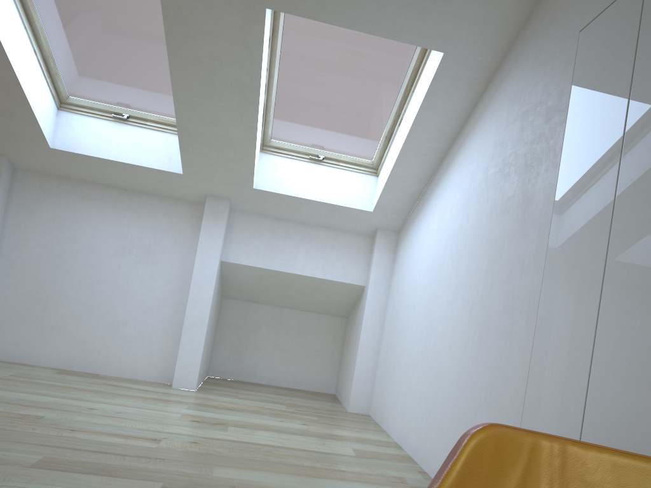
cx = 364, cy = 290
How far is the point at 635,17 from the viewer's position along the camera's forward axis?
2054mm

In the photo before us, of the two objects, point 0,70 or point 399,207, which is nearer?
point 0,70

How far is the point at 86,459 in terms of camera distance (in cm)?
262

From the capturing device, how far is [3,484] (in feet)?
7.09

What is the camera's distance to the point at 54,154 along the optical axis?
464cm

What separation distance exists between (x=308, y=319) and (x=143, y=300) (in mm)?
1755

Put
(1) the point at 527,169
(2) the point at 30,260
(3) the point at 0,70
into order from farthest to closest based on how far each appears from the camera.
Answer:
1. (2) the point at 30,260
2. (3) the point at 0,70
3. (1) the point at 527,169

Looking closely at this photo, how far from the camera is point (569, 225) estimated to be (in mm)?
2267

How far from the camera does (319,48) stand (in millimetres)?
3884

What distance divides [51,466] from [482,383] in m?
2.02

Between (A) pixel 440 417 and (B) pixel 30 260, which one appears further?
(B) pixel 30 260

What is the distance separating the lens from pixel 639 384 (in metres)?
1.69

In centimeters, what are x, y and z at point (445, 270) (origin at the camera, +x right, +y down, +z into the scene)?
(54, -13, 373)

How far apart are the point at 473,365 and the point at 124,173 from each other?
137 inches

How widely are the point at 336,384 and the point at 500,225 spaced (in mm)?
3609

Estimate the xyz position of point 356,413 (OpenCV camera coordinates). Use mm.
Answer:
(-75, 1119, 5149)

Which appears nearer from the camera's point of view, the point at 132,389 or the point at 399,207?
the point at 132,389

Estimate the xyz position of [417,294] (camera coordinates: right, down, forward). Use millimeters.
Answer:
(403, 28, 4301)

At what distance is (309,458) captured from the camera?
329 cm

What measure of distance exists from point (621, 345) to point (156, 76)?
12.7ft

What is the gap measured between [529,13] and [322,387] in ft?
13.8

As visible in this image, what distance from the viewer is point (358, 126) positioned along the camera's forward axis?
457 centimetres

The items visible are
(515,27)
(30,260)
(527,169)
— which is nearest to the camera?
(527,169)
